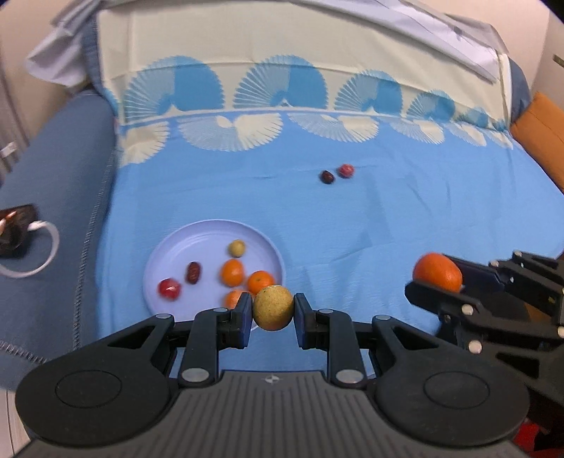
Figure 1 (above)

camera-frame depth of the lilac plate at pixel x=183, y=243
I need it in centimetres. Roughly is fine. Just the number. 40
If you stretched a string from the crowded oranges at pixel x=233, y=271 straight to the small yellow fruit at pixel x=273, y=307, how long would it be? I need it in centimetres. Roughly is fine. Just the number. 23
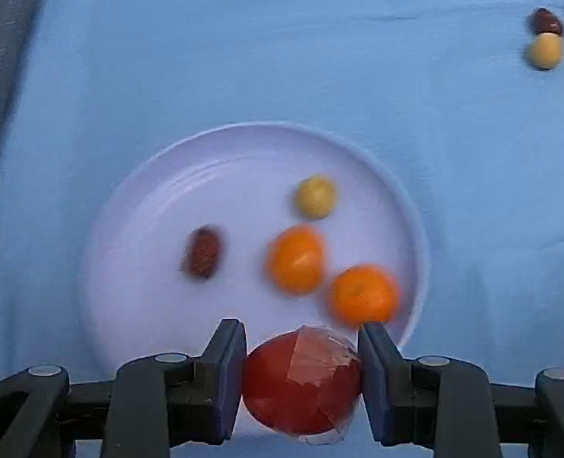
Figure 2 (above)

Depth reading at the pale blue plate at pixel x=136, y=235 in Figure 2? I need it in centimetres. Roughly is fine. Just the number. 36
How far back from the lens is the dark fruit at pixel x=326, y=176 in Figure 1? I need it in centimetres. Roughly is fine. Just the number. 53
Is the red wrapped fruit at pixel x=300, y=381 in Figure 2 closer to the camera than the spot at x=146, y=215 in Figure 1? yes
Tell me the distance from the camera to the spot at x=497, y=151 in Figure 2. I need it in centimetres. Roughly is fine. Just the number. 38
